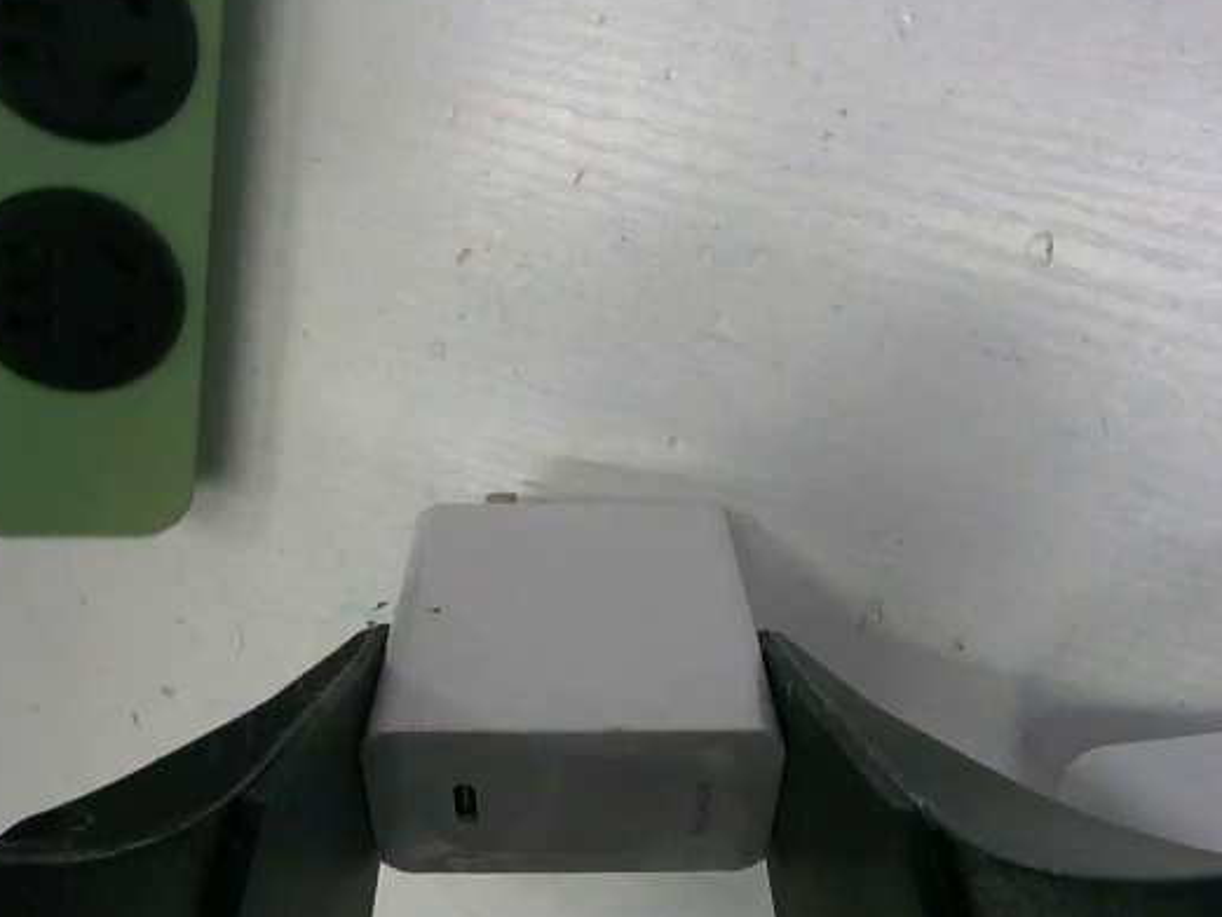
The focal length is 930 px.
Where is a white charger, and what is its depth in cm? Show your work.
Pixel: (573, 716)
Edges: (381, 687), (765, 687)
Apparent size = 765 − 381 = 384 px
Real size ≈ 5.2 cm
Distance = focal length × real size ÷ apparent size = 930 × 5.2 ÷ 384 = 12.6 cm
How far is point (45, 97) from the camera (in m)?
0.16
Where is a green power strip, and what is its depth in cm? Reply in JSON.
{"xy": [66, 155], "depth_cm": 16.8}
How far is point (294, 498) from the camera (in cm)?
20.4
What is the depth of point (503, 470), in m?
0.18
